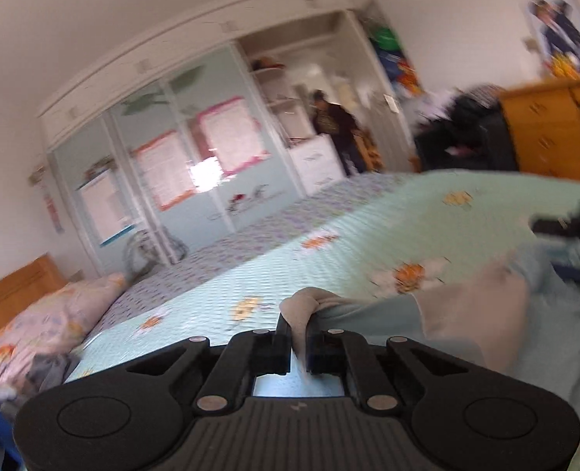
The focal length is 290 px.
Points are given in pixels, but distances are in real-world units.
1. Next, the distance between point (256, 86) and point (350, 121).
Roughly 1.21 m.
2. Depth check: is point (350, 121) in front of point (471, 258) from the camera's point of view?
No.
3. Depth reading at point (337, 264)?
Roughly 0.61 m.
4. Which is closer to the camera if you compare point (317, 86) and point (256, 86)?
Point (256, 86).
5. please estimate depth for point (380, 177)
Roughly 1.28 m.
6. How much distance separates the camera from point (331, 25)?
Roughly 2.57 m.
